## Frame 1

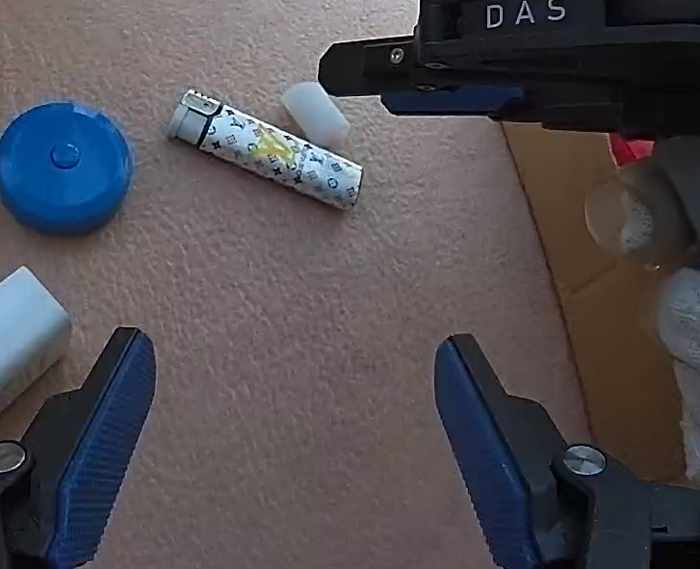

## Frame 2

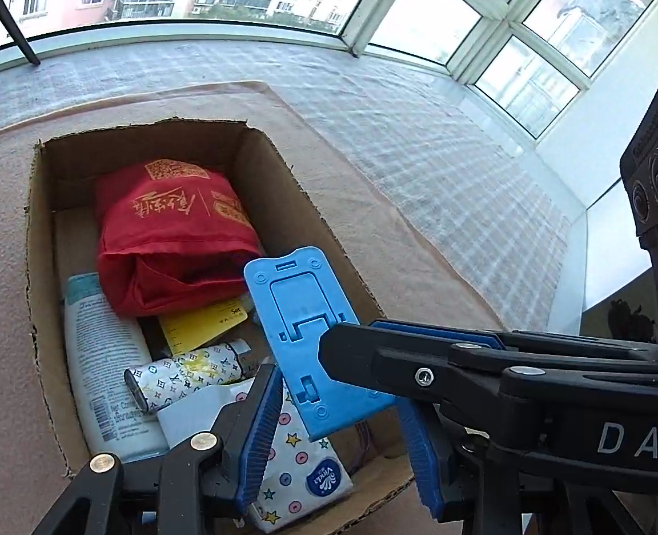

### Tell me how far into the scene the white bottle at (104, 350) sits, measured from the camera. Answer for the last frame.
14.6 cm

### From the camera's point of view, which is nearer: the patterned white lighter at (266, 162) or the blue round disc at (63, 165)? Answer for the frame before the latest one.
The blue round disc

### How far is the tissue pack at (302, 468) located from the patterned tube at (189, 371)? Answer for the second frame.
7.3 cm

